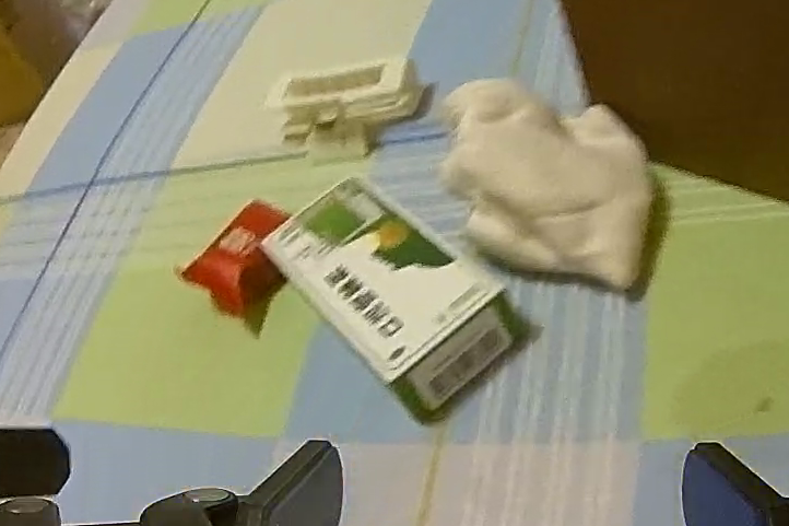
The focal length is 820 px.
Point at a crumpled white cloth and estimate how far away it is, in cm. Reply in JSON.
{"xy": [553, 195], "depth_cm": 30.6}
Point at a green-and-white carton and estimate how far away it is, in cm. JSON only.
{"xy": [398, 293], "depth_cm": 30.9}
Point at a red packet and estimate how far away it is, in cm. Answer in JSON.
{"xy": [235, 255], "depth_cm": 36.3}
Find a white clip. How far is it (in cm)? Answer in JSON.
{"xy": [346, 92], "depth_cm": 41.6}
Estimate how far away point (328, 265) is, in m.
0.331
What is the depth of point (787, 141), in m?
0.296
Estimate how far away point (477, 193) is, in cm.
32.3
